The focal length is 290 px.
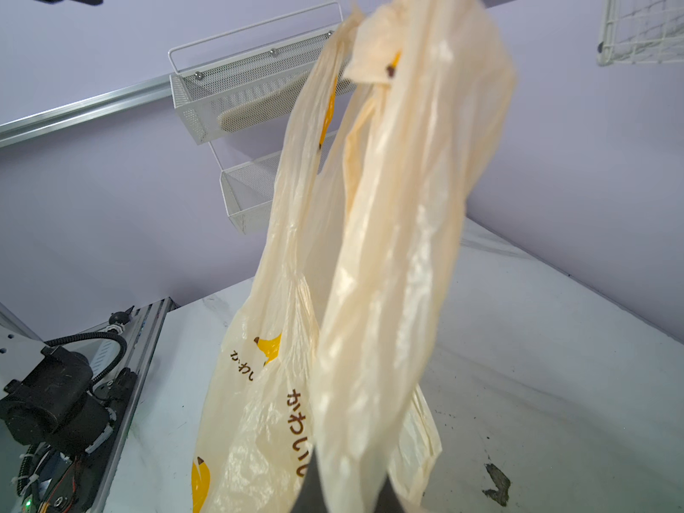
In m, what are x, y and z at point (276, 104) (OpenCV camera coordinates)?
(-0.106, -0.231, 0.459)

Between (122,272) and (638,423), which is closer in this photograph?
(638,423)

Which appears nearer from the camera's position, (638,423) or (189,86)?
(638,423)

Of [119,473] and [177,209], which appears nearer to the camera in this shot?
[119,473]

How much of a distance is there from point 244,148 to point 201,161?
0.093 m

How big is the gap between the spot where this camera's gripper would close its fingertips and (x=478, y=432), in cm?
30.2

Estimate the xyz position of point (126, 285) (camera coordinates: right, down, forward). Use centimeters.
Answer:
(-49.9, 6.2, 67.0)

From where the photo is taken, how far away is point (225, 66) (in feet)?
1.684

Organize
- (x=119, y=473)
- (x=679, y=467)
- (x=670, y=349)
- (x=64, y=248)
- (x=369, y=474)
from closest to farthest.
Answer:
(x=369, y=474) < (x=679, y=467) < (x=670, y=349) < (x=119, y=473) < (x=64, y=248)

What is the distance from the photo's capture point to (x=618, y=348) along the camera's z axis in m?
0.348

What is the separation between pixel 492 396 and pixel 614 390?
0.409 ft

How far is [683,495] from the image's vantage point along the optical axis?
247 mm

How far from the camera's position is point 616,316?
1.244 feet

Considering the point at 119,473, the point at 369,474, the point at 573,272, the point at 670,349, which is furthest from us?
the point at 573,272

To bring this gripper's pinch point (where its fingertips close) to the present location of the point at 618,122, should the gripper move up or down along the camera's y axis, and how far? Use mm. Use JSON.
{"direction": "up", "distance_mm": 195}

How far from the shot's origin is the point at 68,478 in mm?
397

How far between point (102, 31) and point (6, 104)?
0.199m

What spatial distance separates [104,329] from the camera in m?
0.672

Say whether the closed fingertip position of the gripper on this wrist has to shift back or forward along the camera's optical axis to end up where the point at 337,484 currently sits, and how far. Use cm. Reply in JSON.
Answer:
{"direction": "back", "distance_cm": 3.2}

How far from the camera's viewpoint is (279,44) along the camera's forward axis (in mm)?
524

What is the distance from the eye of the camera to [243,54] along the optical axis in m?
0.514

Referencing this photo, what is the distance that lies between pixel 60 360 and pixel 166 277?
0.315m

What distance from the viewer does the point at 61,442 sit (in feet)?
1.297

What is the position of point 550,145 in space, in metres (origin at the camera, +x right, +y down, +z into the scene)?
(0.311, -0.155, 0.423)

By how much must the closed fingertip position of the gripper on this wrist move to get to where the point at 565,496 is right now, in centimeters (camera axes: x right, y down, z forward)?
(20.3, 15.6, 16.9)

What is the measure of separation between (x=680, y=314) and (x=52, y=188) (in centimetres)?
99.5

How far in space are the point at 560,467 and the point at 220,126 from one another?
1.923ft
